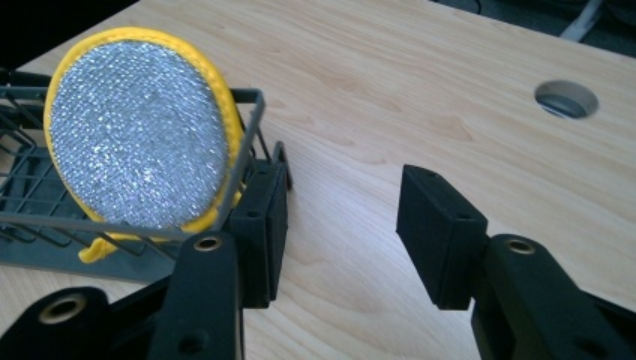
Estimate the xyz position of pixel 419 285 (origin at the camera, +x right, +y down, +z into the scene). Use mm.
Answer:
(67, 70, 214)

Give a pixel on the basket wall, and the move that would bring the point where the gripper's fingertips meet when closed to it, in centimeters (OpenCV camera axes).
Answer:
(251, 119), offset (-4.5, -3.9, 6.4)

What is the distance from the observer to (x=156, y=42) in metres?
0.164

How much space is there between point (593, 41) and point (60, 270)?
1.719m

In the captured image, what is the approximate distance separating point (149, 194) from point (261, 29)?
11.67 inches

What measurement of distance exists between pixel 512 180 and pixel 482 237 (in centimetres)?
20.8

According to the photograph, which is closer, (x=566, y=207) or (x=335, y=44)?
(x=566, y=207)

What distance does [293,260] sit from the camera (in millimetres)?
233

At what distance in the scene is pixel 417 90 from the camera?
313 mm

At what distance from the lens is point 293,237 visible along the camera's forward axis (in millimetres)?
243

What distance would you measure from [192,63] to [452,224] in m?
0.147

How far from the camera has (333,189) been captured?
0.858ft

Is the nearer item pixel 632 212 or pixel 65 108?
pixel 65 108

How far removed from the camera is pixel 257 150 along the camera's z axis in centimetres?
29.5

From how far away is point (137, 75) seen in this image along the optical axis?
0.167 meters

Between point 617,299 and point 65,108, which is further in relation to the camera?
point 617,299

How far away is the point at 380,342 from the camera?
0.651ft

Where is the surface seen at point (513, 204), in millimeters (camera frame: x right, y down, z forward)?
(144, 18, 238)
